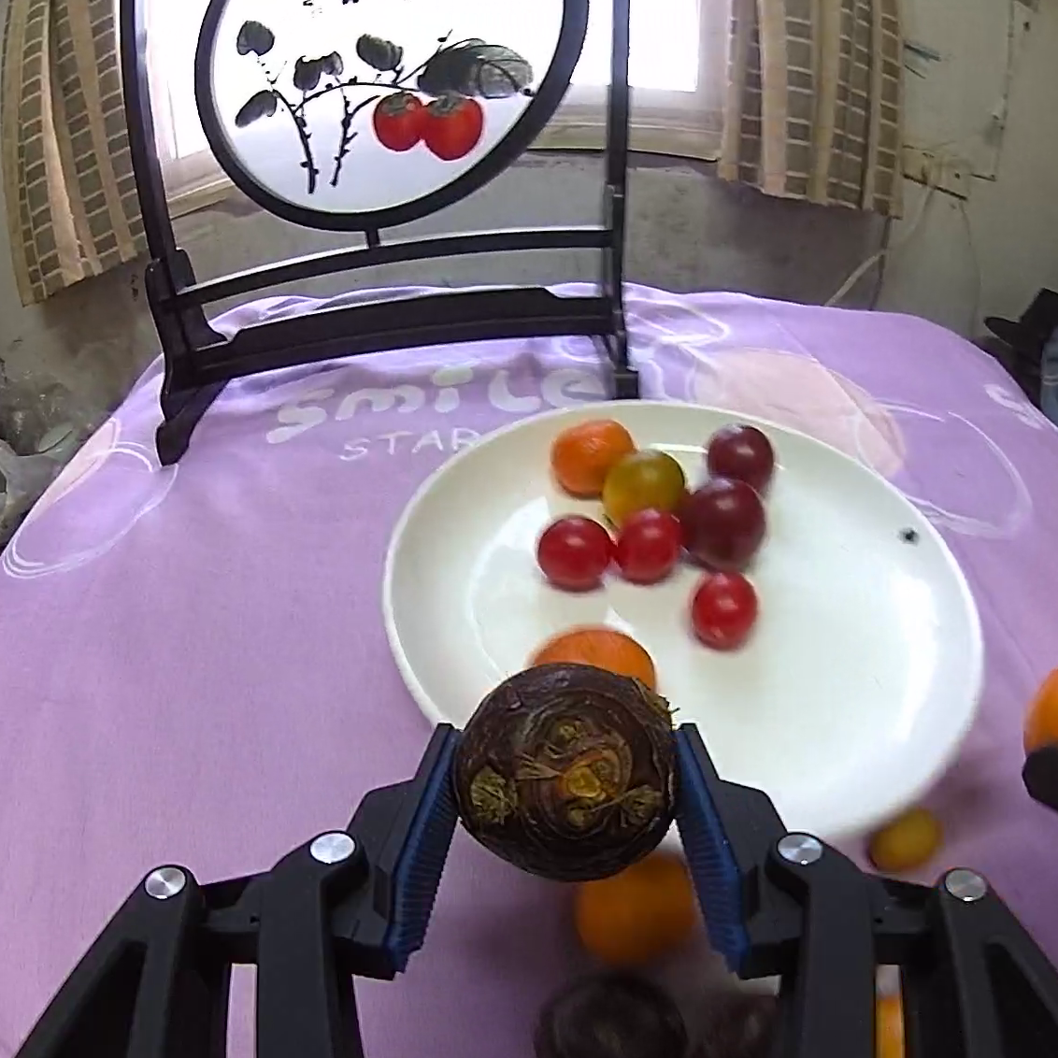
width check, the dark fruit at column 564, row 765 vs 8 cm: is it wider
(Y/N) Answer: N
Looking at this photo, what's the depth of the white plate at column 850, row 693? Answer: ~21.3 cm
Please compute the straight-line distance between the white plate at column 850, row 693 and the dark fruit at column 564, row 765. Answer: ~16.4 cm
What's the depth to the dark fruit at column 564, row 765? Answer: ~9.8 cm
